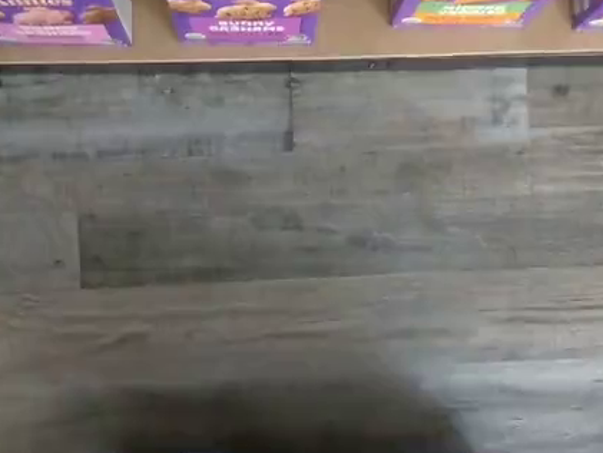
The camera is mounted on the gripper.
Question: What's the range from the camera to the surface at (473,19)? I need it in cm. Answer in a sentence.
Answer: The surface at (473,19) sits about 88.7 cm away.

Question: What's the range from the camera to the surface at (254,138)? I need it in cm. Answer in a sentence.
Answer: It's roughly 96.2 cm from the lens.

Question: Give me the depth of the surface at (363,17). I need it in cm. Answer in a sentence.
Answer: The surface at (363,17) sits about 91.2 cm away.

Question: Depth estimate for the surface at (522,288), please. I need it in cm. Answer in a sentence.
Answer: That's 95.6 cm.

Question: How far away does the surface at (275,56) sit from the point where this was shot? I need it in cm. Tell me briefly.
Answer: 90.5 cm from the camera.

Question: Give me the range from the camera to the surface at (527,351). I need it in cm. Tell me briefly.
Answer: 94.8 cm from the camera.

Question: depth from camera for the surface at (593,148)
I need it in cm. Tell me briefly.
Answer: Approximately 98.1 cm.

